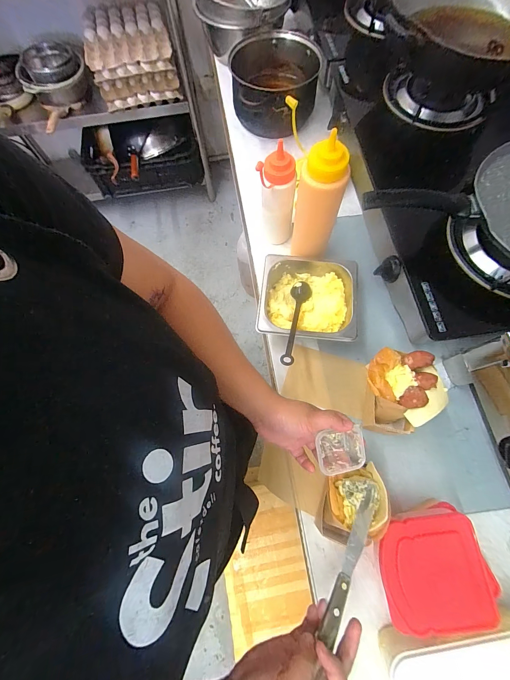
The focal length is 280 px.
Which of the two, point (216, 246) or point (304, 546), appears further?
point (216, 246)

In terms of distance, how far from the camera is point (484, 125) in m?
0.596

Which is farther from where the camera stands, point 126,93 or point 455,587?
point 126,93

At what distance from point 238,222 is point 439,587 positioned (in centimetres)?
159.4

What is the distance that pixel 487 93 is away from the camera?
0.561m

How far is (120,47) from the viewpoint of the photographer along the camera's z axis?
1033mm

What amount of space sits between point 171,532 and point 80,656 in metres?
0.073

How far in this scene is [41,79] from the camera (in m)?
1.036

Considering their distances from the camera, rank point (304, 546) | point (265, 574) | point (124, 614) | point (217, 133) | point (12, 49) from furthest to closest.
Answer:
point (217, 133) → point (12, 49) → point (265, 574) → point (304, 546) → point (124, 614)

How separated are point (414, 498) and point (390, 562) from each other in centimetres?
11.0

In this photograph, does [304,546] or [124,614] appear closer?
[124,614]

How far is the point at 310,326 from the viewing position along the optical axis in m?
0.509

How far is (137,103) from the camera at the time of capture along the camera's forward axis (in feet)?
3.629

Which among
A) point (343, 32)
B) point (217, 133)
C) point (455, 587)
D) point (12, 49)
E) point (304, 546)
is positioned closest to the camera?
point (455, 587)

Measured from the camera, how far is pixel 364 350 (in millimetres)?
544

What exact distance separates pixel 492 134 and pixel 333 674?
0.941 metres

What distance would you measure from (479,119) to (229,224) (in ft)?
3.862

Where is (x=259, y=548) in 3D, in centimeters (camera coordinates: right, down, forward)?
(1.2, 52.7, 71.2)

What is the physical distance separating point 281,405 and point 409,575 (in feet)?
0.920

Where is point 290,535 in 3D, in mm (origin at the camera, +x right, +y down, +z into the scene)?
(91, 496, 714)

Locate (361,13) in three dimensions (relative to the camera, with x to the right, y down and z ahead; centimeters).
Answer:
(27.7, -85.2, 73.4)

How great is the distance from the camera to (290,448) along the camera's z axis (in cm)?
38.7

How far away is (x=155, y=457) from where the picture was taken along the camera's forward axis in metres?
0.159
